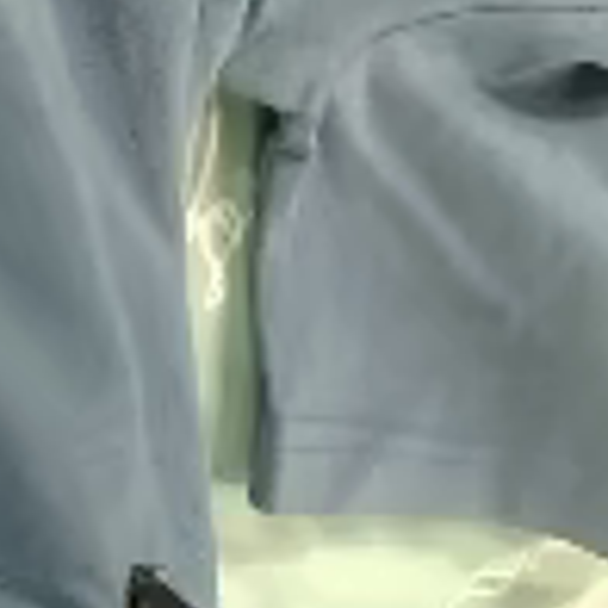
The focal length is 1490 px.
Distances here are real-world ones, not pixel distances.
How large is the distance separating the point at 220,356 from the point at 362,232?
1.59 inches

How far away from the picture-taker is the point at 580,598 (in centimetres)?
42.0

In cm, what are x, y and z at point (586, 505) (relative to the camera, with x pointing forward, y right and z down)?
(37.7, 6.9, 5.0)

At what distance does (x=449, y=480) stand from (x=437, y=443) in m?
0.012

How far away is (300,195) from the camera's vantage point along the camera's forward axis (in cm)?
30.6

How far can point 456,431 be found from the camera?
35.2 centimetres

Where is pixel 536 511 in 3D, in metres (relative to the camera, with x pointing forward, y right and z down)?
(0.374, 0.057, 0.051)

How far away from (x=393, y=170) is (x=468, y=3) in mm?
37

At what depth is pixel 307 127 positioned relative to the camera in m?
0.296

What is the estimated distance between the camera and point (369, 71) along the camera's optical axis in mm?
304

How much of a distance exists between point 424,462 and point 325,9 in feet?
0.367

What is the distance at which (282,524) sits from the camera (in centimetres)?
33.1

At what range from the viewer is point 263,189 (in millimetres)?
303

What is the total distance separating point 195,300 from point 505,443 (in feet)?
0.325

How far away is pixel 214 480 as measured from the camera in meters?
0.314

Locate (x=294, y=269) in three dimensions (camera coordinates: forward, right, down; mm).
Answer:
(311, -2, -7)

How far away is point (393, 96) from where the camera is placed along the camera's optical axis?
309mm
